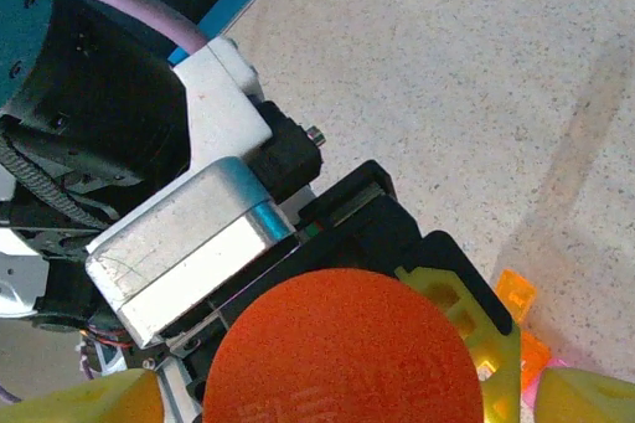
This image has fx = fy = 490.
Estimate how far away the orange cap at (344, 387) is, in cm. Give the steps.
Physical size ≈ 4.5 cm
Endpoints: (207, 387), (479, 387)
Size in the image = 479 - 207 = 272 px
Depth = focal length · physical size / size in the image = 490 · 4.5 / 272 = 8.1 cm
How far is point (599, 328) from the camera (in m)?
0.35
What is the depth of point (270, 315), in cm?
8.4
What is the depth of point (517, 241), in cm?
39.8
